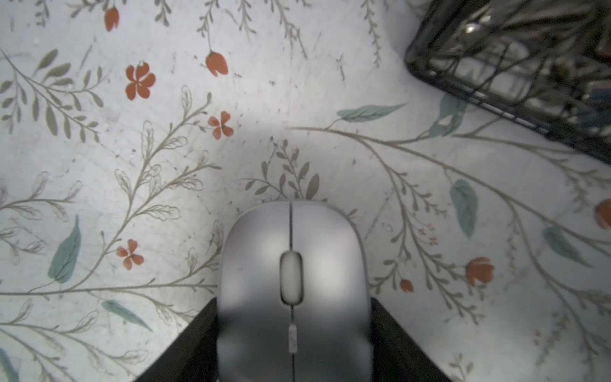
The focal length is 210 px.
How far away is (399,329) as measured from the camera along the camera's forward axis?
73 millimetres

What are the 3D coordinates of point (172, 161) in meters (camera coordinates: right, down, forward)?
(-0.056, -0.011, 0.095)

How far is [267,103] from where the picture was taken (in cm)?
9.1

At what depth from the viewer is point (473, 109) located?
0.279 feet

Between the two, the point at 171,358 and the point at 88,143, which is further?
the point at 88,143

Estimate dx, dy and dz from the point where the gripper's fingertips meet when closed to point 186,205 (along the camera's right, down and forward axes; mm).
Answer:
(-50, -43, 0)

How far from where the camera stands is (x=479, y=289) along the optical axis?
88 millimetres

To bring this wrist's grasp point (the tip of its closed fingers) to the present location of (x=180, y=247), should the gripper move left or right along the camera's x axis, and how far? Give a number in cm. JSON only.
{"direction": "left", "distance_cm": 5.4}

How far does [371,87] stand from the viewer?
88mm

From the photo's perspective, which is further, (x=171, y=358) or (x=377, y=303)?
(x=377, y=303)

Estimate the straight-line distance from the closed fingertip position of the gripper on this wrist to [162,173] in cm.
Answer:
8.4

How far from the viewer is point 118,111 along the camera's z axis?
3.77 inches

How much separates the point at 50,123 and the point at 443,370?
202mm

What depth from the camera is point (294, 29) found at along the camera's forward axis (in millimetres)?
88

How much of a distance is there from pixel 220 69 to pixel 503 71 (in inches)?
4.25

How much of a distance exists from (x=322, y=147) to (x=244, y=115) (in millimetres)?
36

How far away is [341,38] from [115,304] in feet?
0.491

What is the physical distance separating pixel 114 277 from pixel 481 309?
16.2cm

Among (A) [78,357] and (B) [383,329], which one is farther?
(A) [78,357]

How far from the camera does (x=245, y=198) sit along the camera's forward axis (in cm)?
9.3

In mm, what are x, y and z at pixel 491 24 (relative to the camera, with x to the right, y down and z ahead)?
(65, -51, 72)

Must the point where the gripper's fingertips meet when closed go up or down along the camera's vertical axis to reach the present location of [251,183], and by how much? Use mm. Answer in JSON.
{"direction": "up", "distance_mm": 52}

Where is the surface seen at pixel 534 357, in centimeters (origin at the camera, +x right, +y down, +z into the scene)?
(9.7, 6.4, 8.7)

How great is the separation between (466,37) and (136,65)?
0.133 m

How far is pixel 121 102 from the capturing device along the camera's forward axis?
95 mm
